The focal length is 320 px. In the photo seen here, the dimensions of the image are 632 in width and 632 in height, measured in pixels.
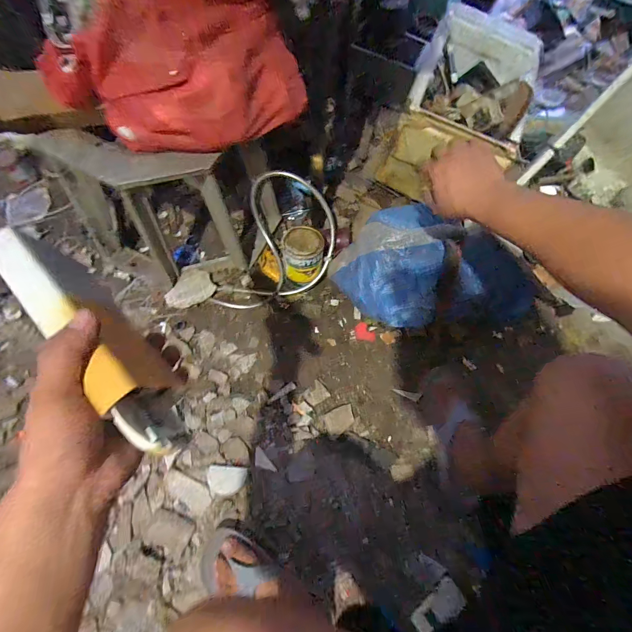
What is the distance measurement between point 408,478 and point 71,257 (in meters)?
1.034

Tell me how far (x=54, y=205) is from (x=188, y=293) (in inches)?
21.54

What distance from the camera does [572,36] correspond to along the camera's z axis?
4.353 feet

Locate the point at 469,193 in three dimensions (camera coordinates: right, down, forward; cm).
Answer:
(18.8, -15.0, 38.9)

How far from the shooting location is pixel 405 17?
1.024 meters

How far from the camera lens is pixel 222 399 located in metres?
0.745

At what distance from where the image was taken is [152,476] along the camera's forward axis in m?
0.668

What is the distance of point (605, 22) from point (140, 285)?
2.083m

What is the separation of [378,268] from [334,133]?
0.519 metres

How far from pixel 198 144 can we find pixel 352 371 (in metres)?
0.587

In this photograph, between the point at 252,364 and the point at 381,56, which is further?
the point at 381,56

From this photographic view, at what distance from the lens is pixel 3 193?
956 mm

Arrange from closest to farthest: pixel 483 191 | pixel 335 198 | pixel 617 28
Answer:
pixel 483 191
pixel 335 198
pixel 617 28

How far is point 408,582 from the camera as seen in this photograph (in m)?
0.612

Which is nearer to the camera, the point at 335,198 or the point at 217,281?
the point at 217,281

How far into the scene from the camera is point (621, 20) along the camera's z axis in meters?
1.285

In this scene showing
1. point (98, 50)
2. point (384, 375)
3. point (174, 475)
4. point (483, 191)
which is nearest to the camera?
point (483, 191)

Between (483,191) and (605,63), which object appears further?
(605,63)

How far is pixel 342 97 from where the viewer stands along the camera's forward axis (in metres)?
0.980

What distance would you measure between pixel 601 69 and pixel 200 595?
222.5 centimetres

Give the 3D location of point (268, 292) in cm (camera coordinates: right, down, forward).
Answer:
(-12.8, -6.5, 86.2)

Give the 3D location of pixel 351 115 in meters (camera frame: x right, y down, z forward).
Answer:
(0.113, -0.641, 1.014)

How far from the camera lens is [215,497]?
65.4cm
